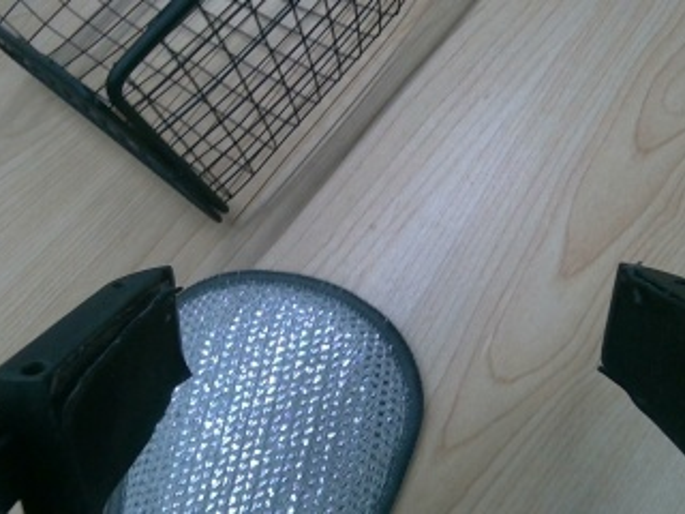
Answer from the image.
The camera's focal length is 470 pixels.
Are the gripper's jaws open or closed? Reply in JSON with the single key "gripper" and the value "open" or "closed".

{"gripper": "open"}

What is the direct line distance between the tabletop at pixel <551, 161> and the surface at <332, 444>?

approx. 12.7 cm

Which is farther out, the surface at <281, 470> or the surface at <168, 101>?

the surface at <168, 101>

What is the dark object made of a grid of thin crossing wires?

It is a wire mesh basket.

Range to the surface at <602, 217>?

approx. 16.3 cm

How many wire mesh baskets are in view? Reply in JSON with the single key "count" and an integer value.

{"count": 1}

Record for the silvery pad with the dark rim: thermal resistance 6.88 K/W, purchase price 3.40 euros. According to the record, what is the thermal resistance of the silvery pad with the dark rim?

The thermal resistance of the silvery pad is 6.88 K/W.

Is the tabletop at pixel <551, 161> located more distant from the camera compared to the surface at <568, 444>? (Y/N)

Y

